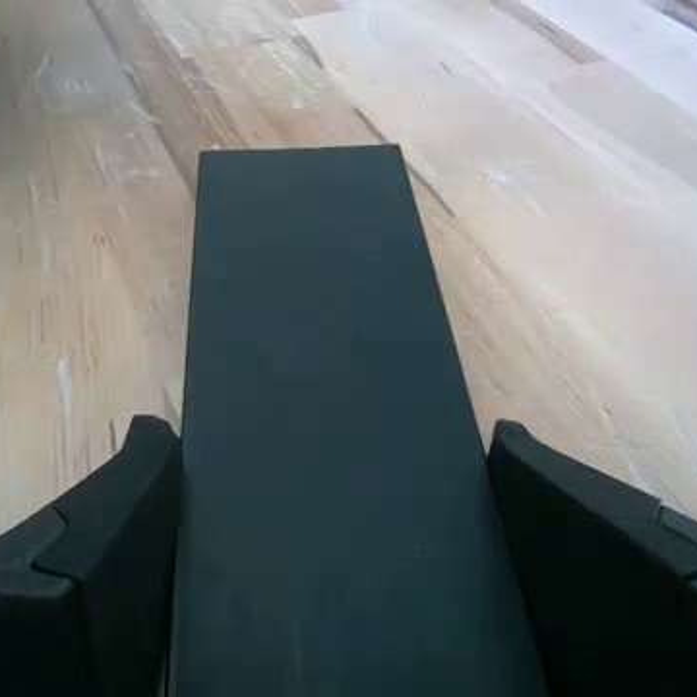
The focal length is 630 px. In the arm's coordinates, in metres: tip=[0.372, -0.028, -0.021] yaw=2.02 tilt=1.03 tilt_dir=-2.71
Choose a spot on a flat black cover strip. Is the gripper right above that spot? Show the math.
Flat black cover strip: pixel (318, 405)
Going straight down, the gripper lands at: (348, 458)
Error right in the picture ~ -0.007 m
Error up in the picture ~ 0.002 m
Picture right, in the arm's axes = (cos(yaw), sin(yaw)) = (cos(2.02), sin(2.02)) = (-0.434, 0.901)
Picture up, in the arm's axes = (-sin(yaw), cos(yaw)) = (-0.901, -0.434)
Move = error right * picture right + error up * picture up = -0.007 * (-0.434, 0.901) + 0.002 * (-0.901, -0.434) = (0.001, -0.007) m
Goal = tip + move = (0.372, -0.028) + (0.001, -0.007) = (0.373, -0.035) m
Length of the move = sqrt(0.001**2 + (-0.007)**2) = 0.007 m
Lined up (within 0.02 m)? 0.007 < 0.02, so yes
